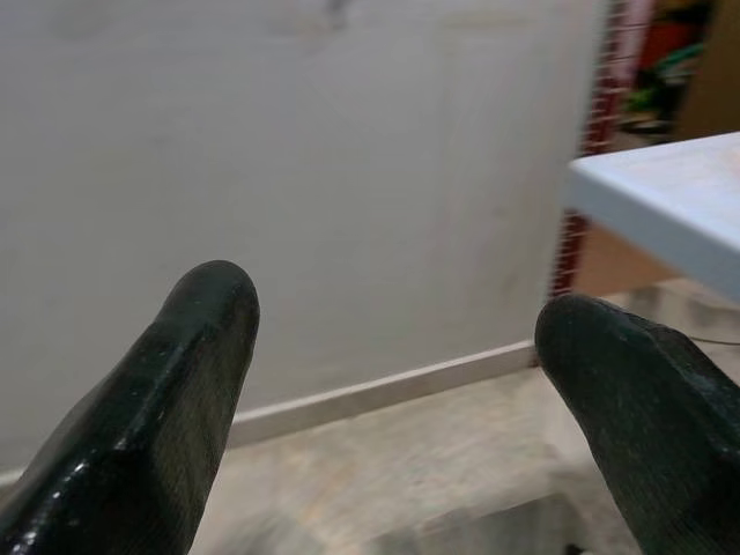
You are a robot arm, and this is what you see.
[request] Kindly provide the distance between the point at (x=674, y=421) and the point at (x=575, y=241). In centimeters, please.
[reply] 104.2 cm
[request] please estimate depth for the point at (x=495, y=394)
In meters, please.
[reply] 1.123 m
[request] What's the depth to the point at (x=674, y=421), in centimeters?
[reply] 6.5 cm
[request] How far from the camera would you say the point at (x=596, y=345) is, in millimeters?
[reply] 85 mm
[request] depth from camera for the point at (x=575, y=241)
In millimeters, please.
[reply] 1021 mm
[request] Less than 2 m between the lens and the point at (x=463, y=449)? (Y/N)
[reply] Y
